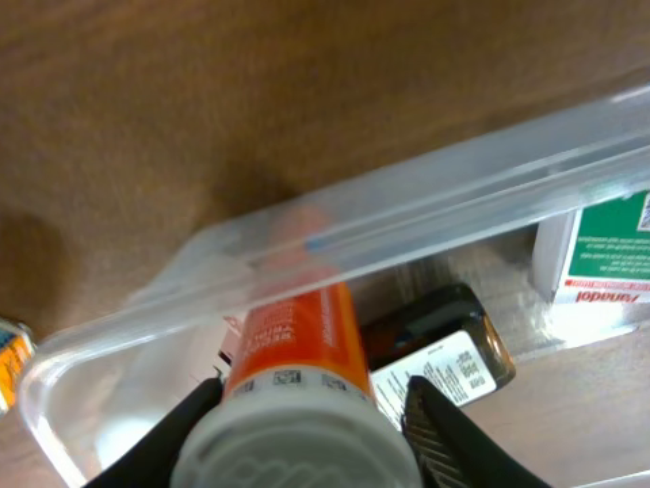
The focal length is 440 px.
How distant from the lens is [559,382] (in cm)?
22.5

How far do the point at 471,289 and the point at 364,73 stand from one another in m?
0.107

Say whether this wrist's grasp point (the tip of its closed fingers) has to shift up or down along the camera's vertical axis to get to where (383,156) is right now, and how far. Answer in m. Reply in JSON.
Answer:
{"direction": "up", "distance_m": 0.070}

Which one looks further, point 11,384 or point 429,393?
point 11,384

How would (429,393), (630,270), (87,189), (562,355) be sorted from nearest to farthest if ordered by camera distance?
(429,393)
(630,270)
(87,189)
(562,355)

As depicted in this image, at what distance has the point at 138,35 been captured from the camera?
165mm

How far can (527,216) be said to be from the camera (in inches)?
3.53

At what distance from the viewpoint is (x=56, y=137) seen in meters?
0.180

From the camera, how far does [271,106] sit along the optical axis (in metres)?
0.175

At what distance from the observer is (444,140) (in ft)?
0.592

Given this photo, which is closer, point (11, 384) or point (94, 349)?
point (94, 349)

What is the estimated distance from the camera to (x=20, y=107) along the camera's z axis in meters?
0.175

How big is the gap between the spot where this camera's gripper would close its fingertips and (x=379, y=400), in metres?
0.094

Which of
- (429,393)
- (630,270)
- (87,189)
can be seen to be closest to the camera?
(429,393)

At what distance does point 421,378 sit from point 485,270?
123 millimetres

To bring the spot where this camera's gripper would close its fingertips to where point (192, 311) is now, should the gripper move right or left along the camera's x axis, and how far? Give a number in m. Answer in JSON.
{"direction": "left", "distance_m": 0.027}

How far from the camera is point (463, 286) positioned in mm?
188

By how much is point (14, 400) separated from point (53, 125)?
0.420 ft

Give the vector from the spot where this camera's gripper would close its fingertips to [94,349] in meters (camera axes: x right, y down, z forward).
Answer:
(-0.049, -0.010, 0.002)

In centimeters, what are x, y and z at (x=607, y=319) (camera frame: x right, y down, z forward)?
(13.6, 3.6, 21.1)

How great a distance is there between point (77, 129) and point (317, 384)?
0.161 metres

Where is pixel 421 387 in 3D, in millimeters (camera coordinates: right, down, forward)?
(19, 28, 87)

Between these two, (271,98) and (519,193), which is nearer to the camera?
(519,193)

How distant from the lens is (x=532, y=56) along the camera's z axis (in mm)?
169

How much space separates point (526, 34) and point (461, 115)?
37mm

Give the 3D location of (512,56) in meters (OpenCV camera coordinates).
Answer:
(0.072, -0.072, 0.169)

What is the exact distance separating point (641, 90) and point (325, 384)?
0.182m
